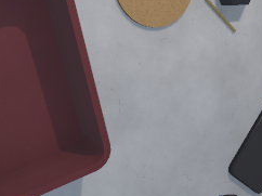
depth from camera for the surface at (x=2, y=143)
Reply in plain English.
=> The range from the camera to the surface at (x=2, y=143) is 0.357 m.
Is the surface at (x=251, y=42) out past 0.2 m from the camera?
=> yes
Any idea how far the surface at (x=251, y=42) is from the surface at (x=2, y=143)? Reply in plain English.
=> The surface at (x=2, y=143) lies at a distance from the surface at (x=251, y=42) of about 0.303 m.
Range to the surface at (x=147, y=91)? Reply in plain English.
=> The surface at (x=147, y=91) appears at a camera distance of 0.417 m.
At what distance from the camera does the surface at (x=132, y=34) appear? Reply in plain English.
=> From the viewpoint of this photo, the surface at (x=132, y=34) is 0.397 m away.
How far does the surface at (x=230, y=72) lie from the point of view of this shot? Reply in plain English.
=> Seen from the camera, the surface at (x=230, y=72) lies at a depth of 0.463 m.
